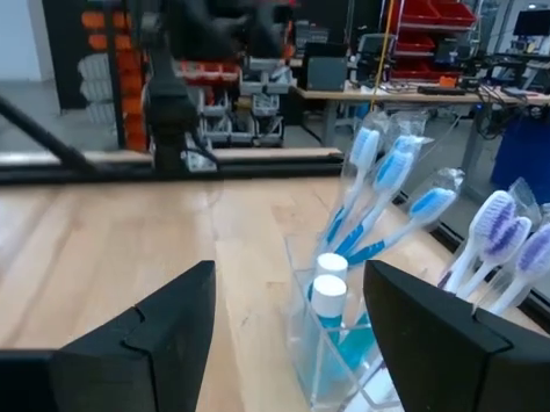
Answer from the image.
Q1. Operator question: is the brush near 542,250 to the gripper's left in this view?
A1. No.

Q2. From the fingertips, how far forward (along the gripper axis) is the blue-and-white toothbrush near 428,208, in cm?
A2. Approximately 14.6 centimeters.

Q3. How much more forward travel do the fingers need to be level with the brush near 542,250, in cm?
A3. Approximately 7.4 centimeters.

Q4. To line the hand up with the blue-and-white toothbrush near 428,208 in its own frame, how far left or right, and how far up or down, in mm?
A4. Right by 110 millimeters; down by 33 millimeters.

